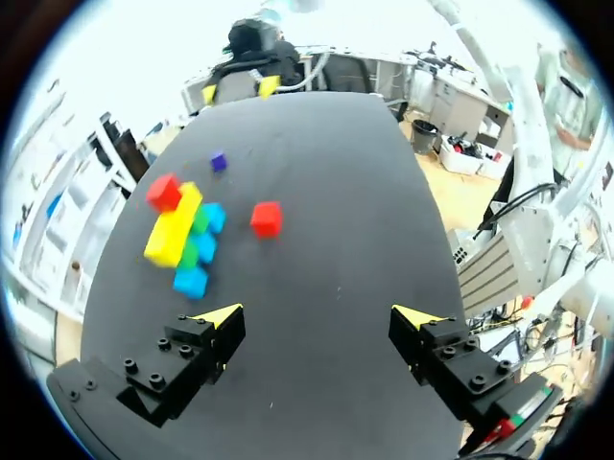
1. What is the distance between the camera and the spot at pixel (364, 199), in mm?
295 millimeters
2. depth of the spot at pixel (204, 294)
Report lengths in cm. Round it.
22 centimeters
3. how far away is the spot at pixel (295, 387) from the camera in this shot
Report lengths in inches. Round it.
6 inches
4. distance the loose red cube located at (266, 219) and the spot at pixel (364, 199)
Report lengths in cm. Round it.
15 centimeters
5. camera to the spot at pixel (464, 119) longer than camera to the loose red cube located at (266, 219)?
Yes
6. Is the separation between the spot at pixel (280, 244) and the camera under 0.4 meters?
Yes
